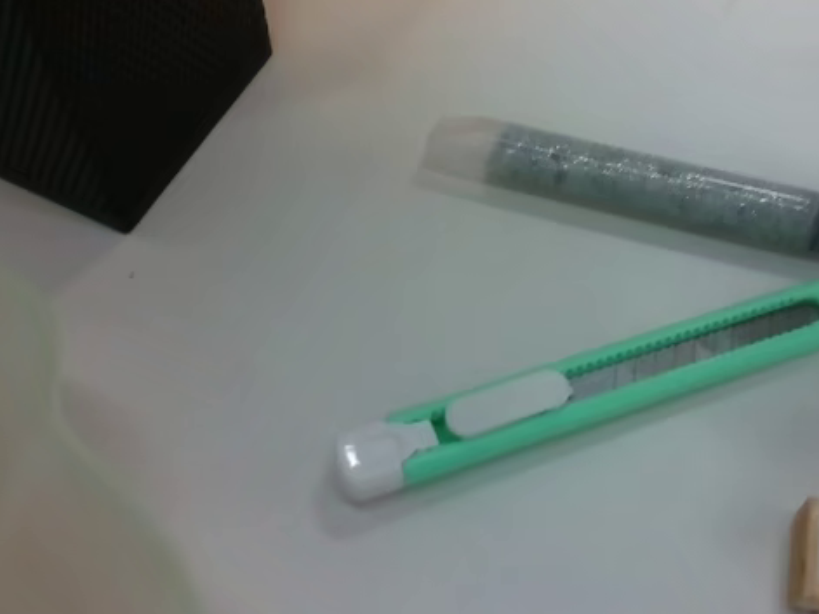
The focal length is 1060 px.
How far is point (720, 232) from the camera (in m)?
0.268
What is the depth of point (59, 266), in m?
0.264
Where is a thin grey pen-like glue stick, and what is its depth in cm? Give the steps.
Location: (745, 209)
Edge pixels: (687, 229), (700, 168)
Apparent size = √((700 - 687)² + (229 - 168)²) = 62 px
True size ≈ 1.6 cm
Distance = focal length × true size / apparent size = 1060 × 1.6 / 62 = 27.4 cm
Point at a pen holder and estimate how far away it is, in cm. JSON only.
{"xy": [80, 26], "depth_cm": 22.1}
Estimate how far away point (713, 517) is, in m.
0.230
